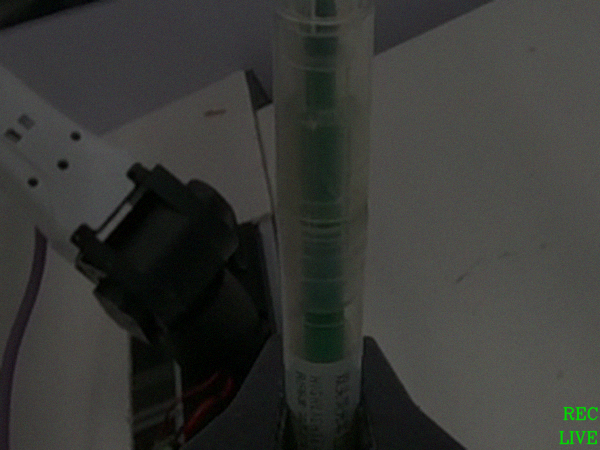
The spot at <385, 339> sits 53 cm from the camera.
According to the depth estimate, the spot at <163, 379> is 57 cm from the camera.
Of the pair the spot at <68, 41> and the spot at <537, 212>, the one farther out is the spot at <68, 41>.
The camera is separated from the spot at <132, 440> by 56 cm.
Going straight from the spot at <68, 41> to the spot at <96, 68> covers 3 cm.
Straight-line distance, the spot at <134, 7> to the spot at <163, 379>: 32 cm.
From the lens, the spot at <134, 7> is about 71 cm away.
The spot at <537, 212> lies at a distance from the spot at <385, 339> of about 13 cm.
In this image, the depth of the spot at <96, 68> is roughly 74 cm.
